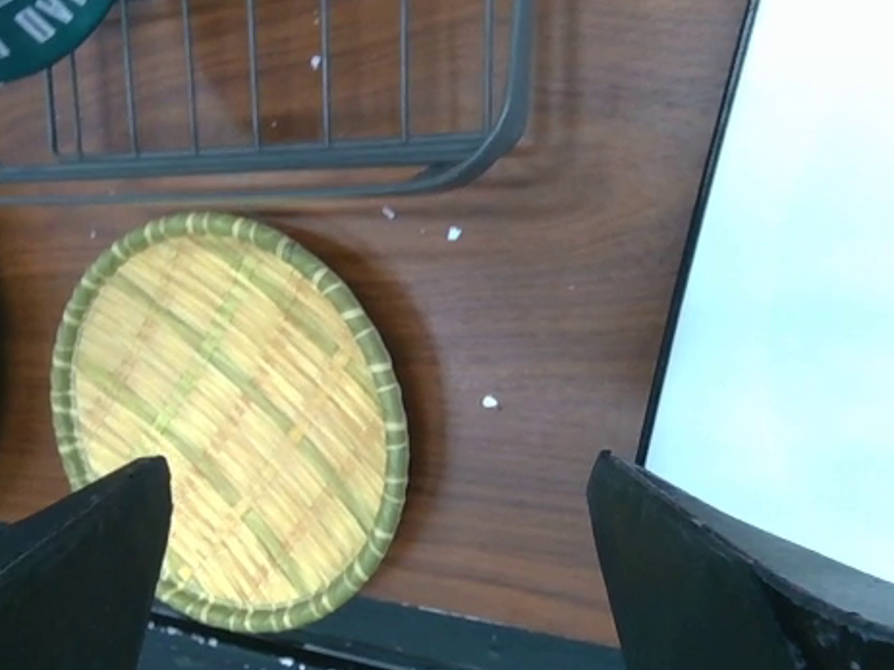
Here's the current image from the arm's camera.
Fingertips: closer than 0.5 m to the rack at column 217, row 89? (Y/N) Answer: Y
